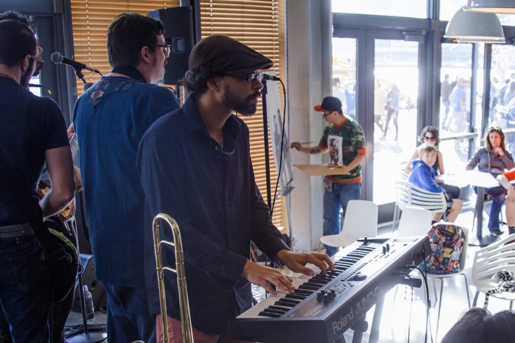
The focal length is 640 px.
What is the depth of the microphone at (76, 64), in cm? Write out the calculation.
Opposite edges: (52, 52), (103, 74)
Real size across the view ≈ 20.9 cm
Apparent size = sqrt((103 - 52)^2 + (74 - 52)^2) = 56 px
Depth = focal length * real size / apparent size = 640 * 20.9 / 56 = 238.9 cm
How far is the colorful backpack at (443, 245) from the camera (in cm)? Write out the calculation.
Opposite edges: (443, 223), (443, 275)
Real size across the view ≈ 34.8 cm
Apparent size = 275 - 223 = 52 px
Depth = focal length * real size / apparent size = 640 * 34.8 / 52 = 428.3 cm
